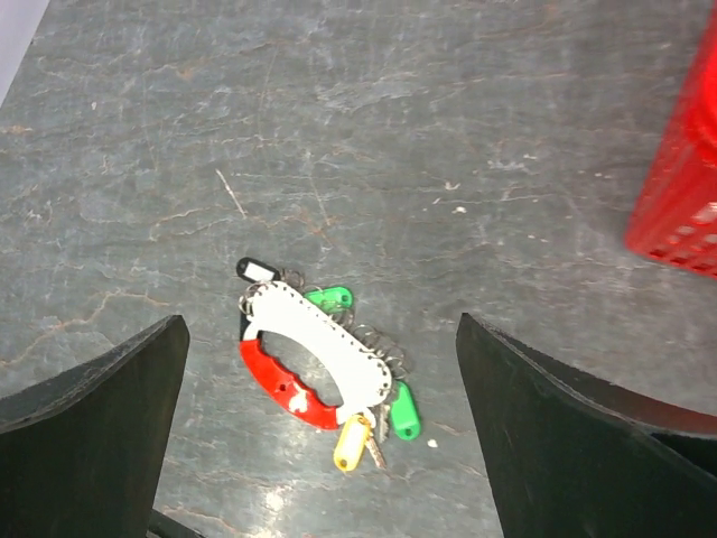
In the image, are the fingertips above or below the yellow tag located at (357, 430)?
Above.

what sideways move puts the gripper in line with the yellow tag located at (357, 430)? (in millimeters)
29 millimeters to the right.

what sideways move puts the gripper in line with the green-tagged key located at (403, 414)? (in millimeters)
66 millimeters to the right.

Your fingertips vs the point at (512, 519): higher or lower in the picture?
Higher.

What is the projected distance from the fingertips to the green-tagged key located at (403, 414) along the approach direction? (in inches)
Roughly 3.2 inches.

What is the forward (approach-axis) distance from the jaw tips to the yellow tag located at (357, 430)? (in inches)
Roughly 2.9 inches.

